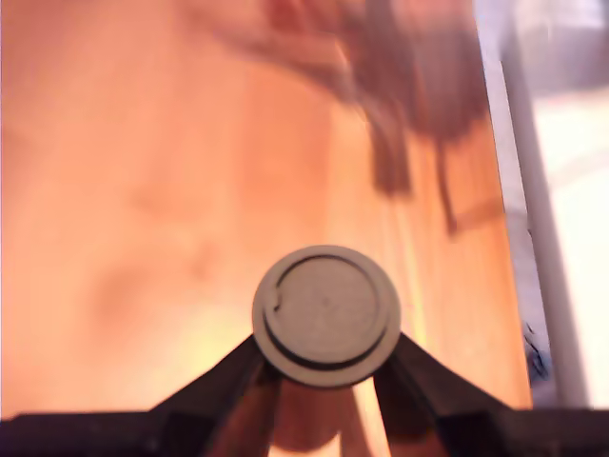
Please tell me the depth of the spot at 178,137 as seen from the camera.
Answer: The spot at 178,137 sits about 21.7 cm away.
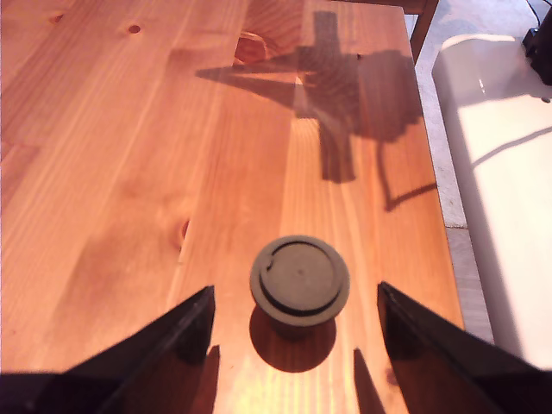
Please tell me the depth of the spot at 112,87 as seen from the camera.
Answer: The spot at 112,87 sits about 26.7 cm away.
